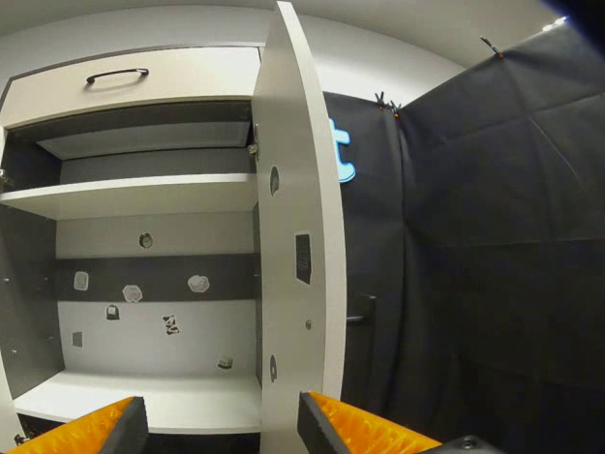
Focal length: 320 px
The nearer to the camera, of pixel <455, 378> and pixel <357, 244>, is pixel <455, 378>.
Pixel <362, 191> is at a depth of 112cm.
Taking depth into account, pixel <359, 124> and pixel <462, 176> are 48cm apart.
